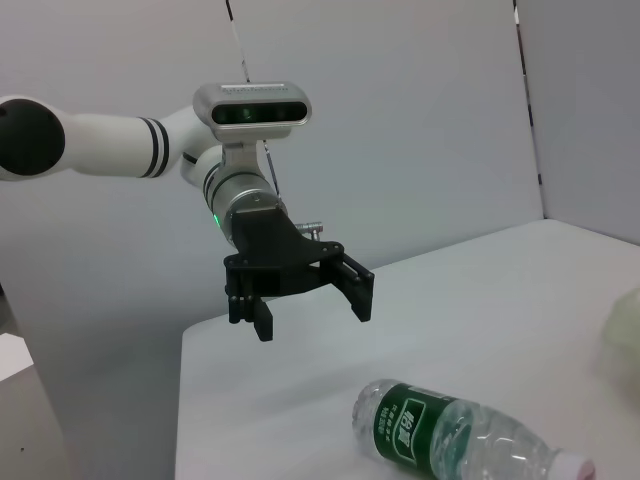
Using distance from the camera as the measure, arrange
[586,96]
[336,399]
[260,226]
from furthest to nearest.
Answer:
[586,96], [336,399], [260,226]

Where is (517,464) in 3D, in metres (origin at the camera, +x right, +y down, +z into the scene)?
(0.122, 0.143, 0.392)

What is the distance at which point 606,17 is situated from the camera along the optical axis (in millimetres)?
716

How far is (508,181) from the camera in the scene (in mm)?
959

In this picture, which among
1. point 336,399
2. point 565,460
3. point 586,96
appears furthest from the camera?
point 586,96

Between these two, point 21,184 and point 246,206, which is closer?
point 246,206

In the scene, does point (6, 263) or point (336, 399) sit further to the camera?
point (6, 263)

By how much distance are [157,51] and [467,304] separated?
0.52 meters

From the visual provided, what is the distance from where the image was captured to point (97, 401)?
2.971ft

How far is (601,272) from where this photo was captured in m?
0.74

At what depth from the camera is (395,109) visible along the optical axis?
0.89 metres

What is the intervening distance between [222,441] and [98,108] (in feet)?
1.57

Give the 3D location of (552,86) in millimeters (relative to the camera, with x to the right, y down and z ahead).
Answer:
(318, -219, 861)

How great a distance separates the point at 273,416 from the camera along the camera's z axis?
59.6 centimetres

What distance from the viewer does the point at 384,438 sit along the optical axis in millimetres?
455

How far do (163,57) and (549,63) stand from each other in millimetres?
527

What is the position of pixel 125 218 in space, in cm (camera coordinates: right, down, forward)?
(-28.1, -3.2, 84.9)

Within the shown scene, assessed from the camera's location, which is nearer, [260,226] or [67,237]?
[260,226]

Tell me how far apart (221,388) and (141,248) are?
0.925ft

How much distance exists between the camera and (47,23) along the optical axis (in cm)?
77.0

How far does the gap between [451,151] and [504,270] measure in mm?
214

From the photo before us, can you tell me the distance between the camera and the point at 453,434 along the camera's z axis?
41.7cm

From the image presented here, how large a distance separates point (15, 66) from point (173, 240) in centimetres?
29.7
